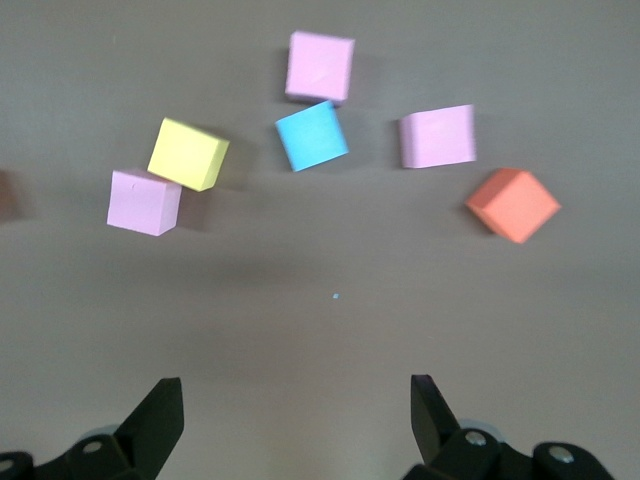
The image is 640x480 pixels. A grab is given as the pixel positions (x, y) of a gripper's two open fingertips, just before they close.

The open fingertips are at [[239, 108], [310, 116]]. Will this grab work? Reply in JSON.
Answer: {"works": false, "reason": "misses"}

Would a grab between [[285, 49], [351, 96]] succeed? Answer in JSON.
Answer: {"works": true}

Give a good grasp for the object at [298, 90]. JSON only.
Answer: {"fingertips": [[281, 68], [355, 78]]}

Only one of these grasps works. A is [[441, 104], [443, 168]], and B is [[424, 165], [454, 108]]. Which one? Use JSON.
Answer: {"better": "A", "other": "finger_hits_object"}

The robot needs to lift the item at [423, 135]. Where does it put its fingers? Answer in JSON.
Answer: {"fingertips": [[432, 174], [441, 97]]}

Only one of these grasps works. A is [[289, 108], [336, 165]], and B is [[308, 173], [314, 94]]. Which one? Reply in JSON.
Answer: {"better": "A", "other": "blocked"}

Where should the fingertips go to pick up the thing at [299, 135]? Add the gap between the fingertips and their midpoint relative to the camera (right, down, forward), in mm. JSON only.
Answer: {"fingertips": [[280, 150], [345, 125]], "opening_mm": 82, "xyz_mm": [-12, -121, 452]}

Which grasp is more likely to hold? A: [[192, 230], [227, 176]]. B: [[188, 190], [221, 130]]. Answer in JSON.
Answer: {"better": "B", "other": "slips"}

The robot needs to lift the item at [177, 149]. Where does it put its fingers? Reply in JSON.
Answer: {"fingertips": [[192, 194], [209, 121]]}

